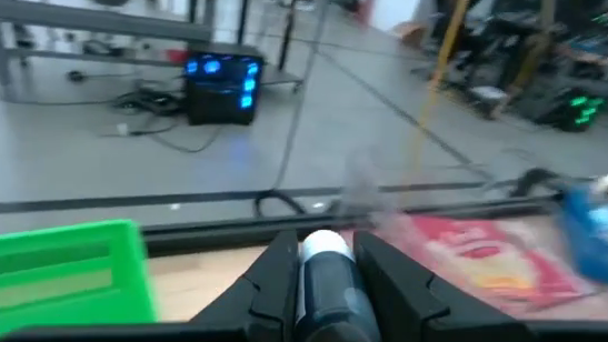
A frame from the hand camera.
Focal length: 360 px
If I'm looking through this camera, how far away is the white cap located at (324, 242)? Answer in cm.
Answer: 9.4 cm
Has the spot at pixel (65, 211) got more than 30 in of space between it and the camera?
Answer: yes
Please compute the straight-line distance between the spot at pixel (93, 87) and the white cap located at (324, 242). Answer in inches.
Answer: 106.7 in
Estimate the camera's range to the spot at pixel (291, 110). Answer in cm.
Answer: 283.2 cm
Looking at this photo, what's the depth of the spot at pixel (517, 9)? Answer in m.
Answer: 3.879 m
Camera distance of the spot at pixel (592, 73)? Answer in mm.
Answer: 3899 mm
